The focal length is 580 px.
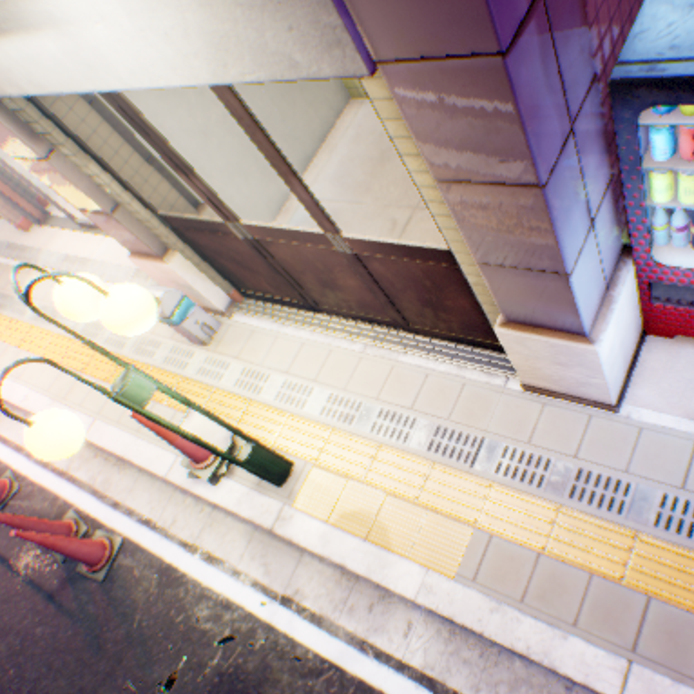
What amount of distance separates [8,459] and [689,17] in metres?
7.63

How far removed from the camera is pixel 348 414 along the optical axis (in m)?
4.85

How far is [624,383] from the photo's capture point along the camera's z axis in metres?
3.69

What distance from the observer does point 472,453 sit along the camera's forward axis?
409 centimetres

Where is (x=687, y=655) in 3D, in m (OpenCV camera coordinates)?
(1.86, 1.69, 2.81)

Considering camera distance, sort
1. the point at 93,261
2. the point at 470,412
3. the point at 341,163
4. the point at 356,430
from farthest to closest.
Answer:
the point at 93,261
the point at 341,163
the point at 356,430
the point at 470,412

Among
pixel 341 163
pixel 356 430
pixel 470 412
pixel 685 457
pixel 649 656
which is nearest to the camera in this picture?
pixel 649 656

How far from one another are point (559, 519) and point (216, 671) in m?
2.87

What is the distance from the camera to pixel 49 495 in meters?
6.53

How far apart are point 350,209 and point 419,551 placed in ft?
12.1

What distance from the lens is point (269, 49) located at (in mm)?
2418

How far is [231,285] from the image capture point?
239 inches

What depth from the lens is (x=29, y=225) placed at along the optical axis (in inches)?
372

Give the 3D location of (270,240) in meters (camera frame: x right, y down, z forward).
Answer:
(-0.54, -0.80, 4.63)

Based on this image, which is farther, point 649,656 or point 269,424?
point 269,424

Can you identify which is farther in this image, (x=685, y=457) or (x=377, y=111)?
(x=685, y=457)

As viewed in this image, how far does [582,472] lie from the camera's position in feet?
11.9

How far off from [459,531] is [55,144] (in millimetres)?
4097

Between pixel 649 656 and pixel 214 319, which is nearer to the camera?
pixel 649 656

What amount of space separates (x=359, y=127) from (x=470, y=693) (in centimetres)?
586

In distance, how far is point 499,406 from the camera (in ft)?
13.7

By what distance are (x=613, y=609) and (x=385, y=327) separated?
9.57 ft

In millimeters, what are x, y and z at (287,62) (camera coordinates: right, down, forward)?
(-209, -1107, 2426)
